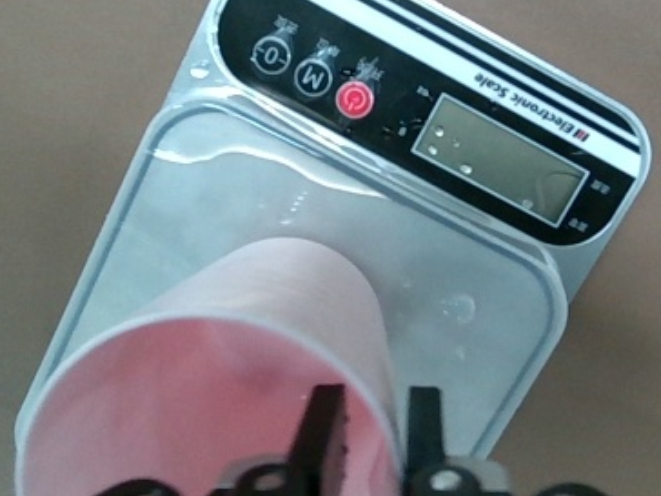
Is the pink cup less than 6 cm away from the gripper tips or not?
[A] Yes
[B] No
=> [B]
